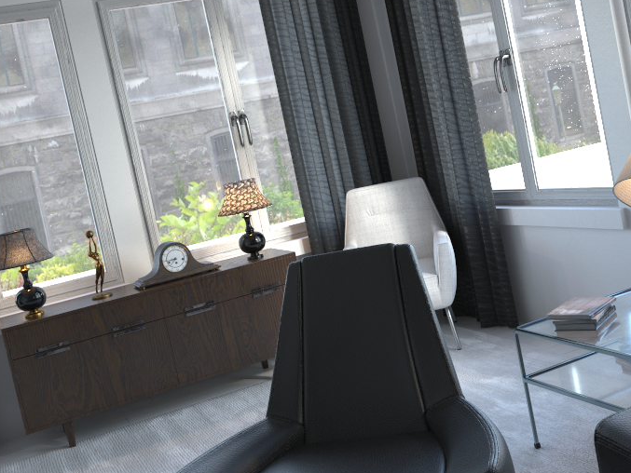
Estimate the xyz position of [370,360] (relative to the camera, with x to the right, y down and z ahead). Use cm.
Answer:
(15, 34, 228)

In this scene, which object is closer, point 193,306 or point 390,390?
point 390,390

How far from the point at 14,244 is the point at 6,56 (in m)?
1.02

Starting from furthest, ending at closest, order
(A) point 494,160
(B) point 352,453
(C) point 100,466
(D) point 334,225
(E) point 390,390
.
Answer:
(D) point 334,225 > (A) point 494,160 > (C) point 100,466 > (E) point 390,390 > (B) point 352,453

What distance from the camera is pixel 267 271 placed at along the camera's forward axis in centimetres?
406

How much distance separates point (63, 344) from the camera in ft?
12.2

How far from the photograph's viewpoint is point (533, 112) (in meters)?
3.86

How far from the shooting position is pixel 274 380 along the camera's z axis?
2.34 meters

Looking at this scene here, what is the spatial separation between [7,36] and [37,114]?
403 mm

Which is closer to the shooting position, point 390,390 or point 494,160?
point 390,390

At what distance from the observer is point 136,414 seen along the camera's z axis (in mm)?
4088

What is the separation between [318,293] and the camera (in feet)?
7.73

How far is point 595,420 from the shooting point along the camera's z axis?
2.88m

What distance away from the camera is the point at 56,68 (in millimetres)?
4141

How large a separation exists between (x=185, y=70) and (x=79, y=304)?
1383 mm

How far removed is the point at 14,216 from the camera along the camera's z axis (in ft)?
13.4

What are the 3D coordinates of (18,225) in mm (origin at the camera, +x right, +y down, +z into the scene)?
(-1475, -54, 4106)

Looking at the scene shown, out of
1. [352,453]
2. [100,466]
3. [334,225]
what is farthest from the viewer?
[334,225]

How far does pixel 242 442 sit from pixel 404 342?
1.65 ft

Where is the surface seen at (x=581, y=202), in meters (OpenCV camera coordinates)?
(1.19, -0.15, 3.69)

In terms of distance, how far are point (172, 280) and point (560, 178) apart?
1.89 meters

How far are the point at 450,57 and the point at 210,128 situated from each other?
1337 millimetres

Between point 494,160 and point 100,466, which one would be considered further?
point 494,160
